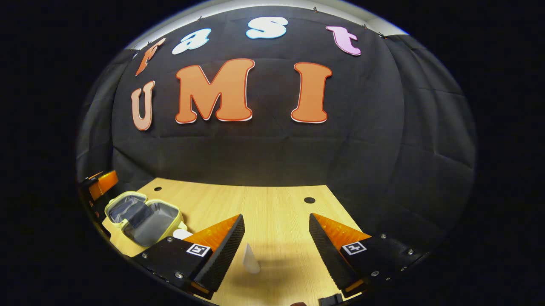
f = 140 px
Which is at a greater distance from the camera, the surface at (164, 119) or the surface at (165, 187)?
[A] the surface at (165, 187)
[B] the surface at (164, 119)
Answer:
A
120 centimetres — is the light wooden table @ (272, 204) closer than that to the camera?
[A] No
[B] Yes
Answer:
B
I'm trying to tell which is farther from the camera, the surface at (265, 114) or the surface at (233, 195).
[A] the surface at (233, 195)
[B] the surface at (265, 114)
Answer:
A
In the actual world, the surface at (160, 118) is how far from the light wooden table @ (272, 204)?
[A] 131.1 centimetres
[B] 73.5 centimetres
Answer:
B
